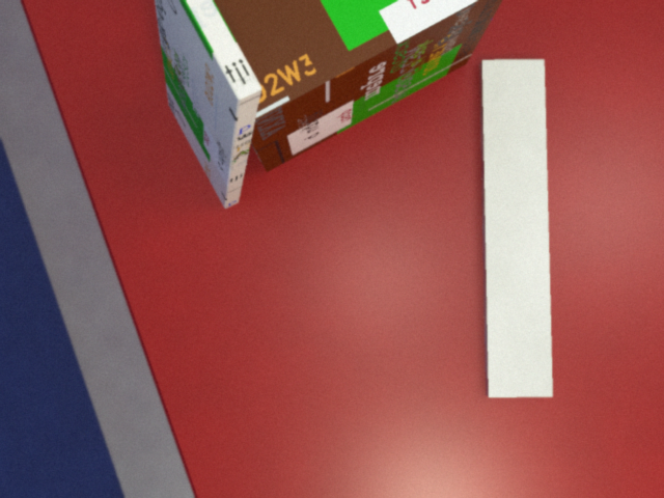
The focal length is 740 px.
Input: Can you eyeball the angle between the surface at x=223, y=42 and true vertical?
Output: 79°
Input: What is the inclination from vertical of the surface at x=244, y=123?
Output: 0°
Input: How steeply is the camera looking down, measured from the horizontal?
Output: 86°
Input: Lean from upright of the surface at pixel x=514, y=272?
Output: 90°
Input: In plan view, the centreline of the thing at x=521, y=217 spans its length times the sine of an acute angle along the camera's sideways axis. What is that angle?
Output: 1°
